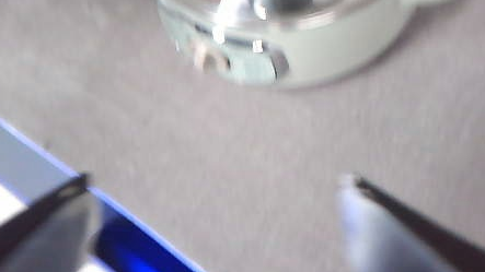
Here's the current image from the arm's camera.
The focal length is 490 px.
Question: which way to nudge the arm for the pot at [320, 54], left or right
Answer: Right

Question: Ignoring left-right and up-down, how far ahead of the fingers along the tool axis is the pot? Roughly is fine.
Answer: Approximately 25 cm

